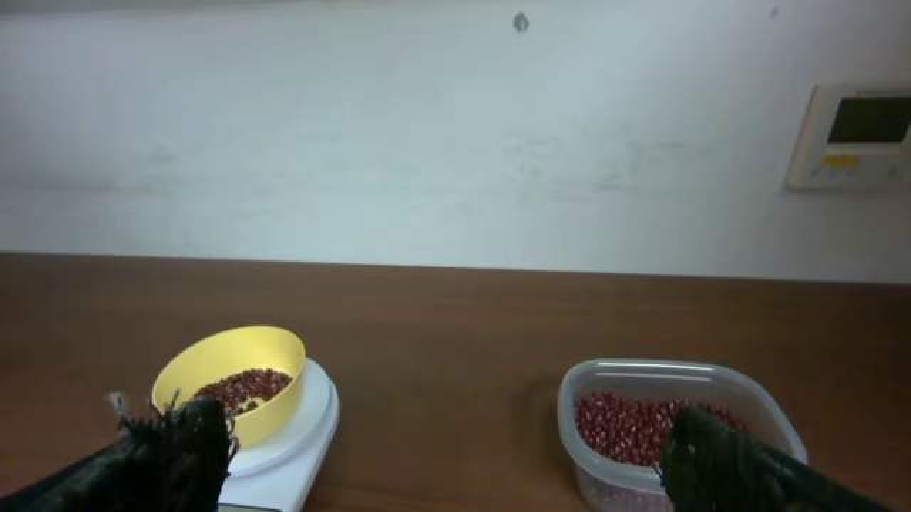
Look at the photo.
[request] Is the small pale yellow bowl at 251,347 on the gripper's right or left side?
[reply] Left
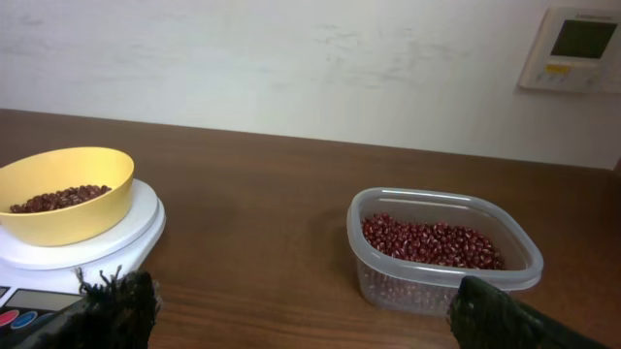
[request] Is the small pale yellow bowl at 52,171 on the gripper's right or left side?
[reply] Left
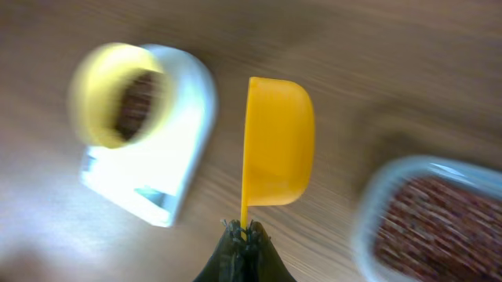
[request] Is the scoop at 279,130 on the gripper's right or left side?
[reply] Right
